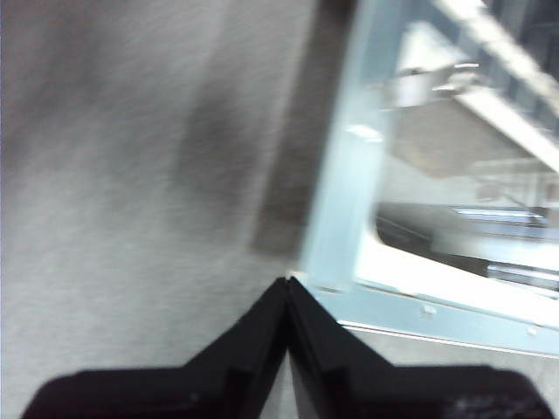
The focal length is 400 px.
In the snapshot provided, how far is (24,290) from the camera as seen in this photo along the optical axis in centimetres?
15.2

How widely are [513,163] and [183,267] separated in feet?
0.90

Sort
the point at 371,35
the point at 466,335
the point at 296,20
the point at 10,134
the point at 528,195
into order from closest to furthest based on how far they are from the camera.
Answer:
the point at 10,134, the point at 371,35, the point at 296,20, the point at 466,335, the point at 528,195

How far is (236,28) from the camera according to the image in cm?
18.6

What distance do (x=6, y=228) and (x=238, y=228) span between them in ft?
0.31

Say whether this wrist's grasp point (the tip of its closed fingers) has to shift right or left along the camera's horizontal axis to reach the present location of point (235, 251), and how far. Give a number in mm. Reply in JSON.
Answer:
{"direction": "left", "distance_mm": 26}

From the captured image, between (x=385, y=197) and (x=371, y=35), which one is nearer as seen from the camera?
(x=371, y=35)

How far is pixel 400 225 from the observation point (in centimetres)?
26.0

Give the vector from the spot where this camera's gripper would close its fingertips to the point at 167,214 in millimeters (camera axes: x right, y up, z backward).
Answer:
(-54, 28, -54)

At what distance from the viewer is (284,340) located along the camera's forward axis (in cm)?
11.1

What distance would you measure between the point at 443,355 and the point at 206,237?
214mm

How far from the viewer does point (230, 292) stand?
0.653ft

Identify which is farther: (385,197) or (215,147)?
(385,197)

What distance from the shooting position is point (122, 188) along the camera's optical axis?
16.6cm

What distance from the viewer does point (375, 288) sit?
0.18 metres

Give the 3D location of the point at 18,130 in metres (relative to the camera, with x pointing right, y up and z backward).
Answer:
(-0.097, 0.029, -0.145)

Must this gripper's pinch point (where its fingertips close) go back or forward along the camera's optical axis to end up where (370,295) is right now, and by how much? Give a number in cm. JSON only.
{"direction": "forward", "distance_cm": 5.6}

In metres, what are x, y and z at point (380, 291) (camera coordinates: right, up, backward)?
(0.044, -0.038, -0.183)

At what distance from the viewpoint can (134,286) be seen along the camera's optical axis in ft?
0.57

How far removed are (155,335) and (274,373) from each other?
0.10 m

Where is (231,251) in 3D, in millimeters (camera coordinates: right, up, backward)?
(-27, -21, -197)

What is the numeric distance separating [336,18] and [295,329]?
0.586ft

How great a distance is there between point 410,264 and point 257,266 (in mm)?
78

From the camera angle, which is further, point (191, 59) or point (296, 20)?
point (296, 20)

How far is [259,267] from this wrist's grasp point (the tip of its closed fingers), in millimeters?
85

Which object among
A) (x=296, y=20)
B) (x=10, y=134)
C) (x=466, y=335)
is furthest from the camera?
(x=466, y=335)

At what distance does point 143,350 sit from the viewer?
7.03 inches
